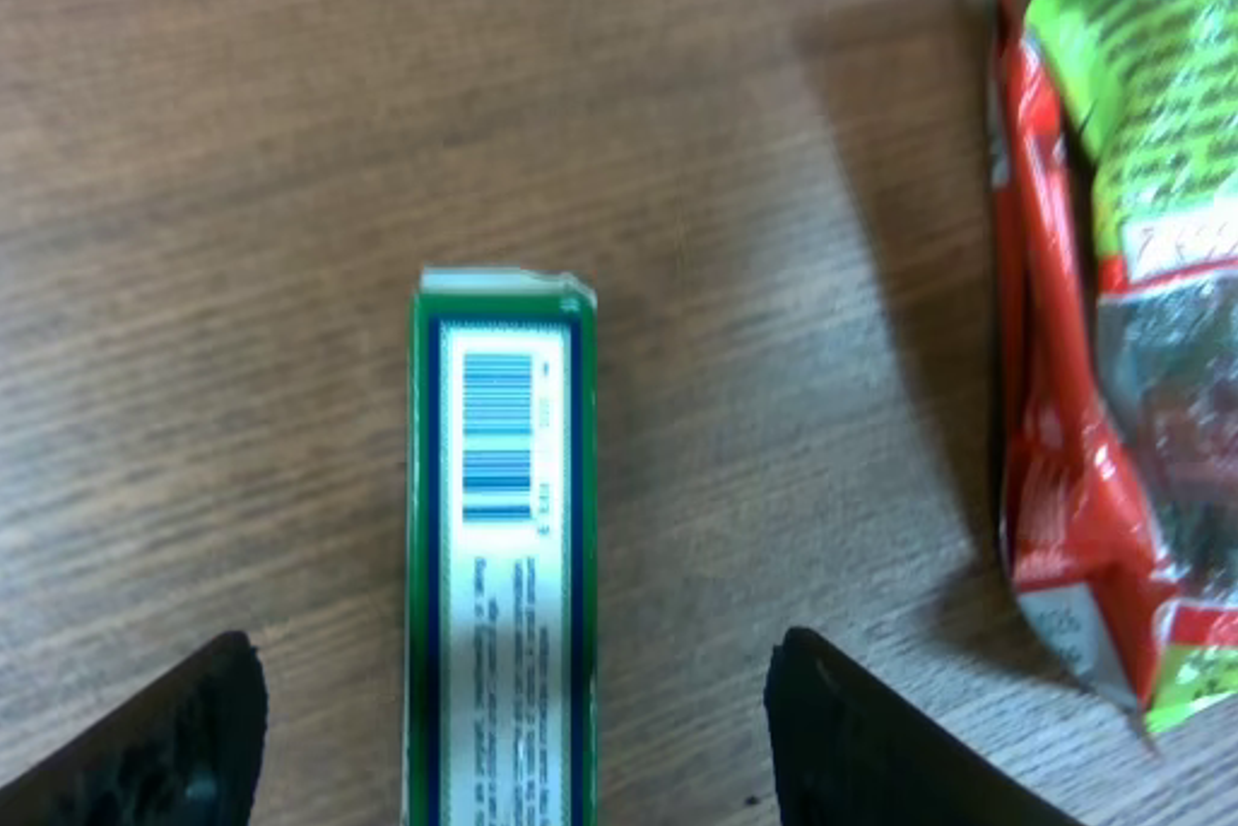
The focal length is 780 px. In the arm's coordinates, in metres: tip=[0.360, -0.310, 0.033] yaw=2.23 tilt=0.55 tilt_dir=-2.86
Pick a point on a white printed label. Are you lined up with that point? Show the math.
White printed label: at (507, 362)
Where the gripper would land: (498, 653)
Gap right in the image ≈ 0.001 m
Gap up in the image ≈ 0.039 m
Image right, in the arm's axes = (cos(yaw), sin(yaw)) = (cos(2.23), sin(2.23)) = (-0.612, 0.790)
Image up, in the arm's axes = (-sin(yaw), cos(yaw)) = (-0.790, -0.612)
Move = gap right · image right + gap up · image up = 0.001 · (-0.612, 0.790) + 0.039 · (-0.790, -0.612) = (-0.031, -0.023) m
Goal = tip + move = (0.360, -0.310) + (-0.031, -0.023) = (0.329, -0.333) m
Length of the move = √((-0.031)² + (-0.023)²) = 0.039 m
Lined up (within 0.02 m)? 0.039 ≥ 0.02, so no
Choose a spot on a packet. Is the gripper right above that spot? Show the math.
Packet: at (1142, 56)
Where the gripper would land: (498, 653)
Gap right in the image ≈ 0.117 m
Gap up in the image ≈ 0.097 m
Image right, in the arm's axes = (cos(yaw), sin(yaw)) = (cos(2.23), sin(2.23)) = (-0.612, 0.790)
Image up, in the arm's axes = (-sin(yaw), cos(yaw)) = (-0.790, -0.612)
Move = gap right · image right + gap up · image up = 0.117 · (-0.612, 0.790) + 0.097 · (-0.790, -0.612) = (-0.148, 0.033) m
Goal = tip + move = (0.360, -0.310) + (-0.148, 0.033) = (0.212, -0.277) m
Length of the move = √((-0.148)² + 0.033²) = 0.152 m
Lined up (within 0.02 m)? 0.152 ≥ 0.02, so no
